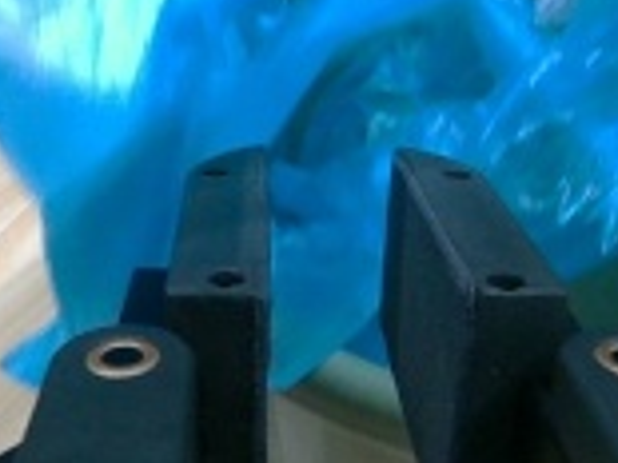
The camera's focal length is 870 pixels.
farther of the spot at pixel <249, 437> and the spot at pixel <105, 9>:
spot at pixel <105, 9>
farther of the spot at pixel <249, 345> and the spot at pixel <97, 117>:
spot at pixel <97, 117>
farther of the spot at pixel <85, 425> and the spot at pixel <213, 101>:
spot at pixel <213, 101>
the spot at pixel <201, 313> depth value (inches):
3.0
